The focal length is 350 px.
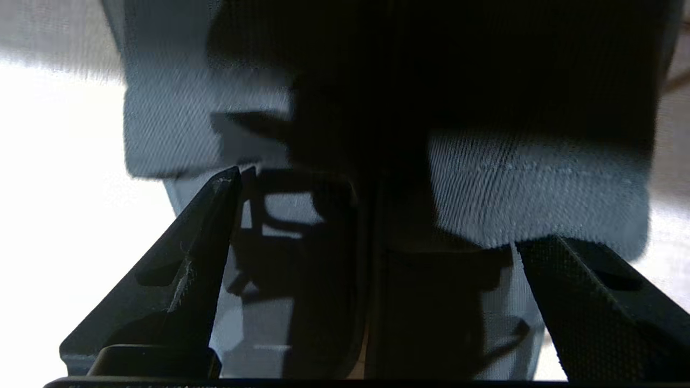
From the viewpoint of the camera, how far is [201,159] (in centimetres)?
13.3

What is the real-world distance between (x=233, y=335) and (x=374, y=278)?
0.070m

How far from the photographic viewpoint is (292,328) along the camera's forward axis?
0.156 meters

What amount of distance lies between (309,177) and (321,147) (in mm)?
14

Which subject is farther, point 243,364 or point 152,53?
point 243,364

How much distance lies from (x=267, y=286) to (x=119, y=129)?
0.088 meters

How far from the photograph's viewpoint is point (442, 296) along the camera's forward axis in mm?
153

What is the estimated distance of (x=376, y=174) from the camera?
0.132m

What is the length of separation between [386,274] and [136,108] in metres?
0.118

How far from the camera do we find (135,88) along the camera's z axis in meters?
0.129

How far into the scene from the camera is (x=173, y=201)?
14.9 centimetres

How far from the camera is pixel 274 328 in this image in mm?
156

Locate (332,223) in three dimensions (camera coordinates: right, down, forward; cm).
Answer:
(-0.6, 1.2, 14.3)

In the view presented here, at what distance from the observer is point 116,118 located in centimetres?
13.9

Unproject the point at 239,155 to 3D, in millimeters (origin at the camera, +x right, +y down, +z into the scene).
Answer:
(-41, -15, 133)

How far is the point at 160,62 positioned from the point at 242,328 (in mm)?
114

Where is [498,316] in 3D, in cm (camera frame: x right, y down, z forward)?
(6.9, 5.5, 15.6)

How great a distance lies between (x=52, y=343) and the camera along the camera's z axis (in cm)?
16.9

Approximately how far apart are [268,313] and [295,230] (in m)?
0.041
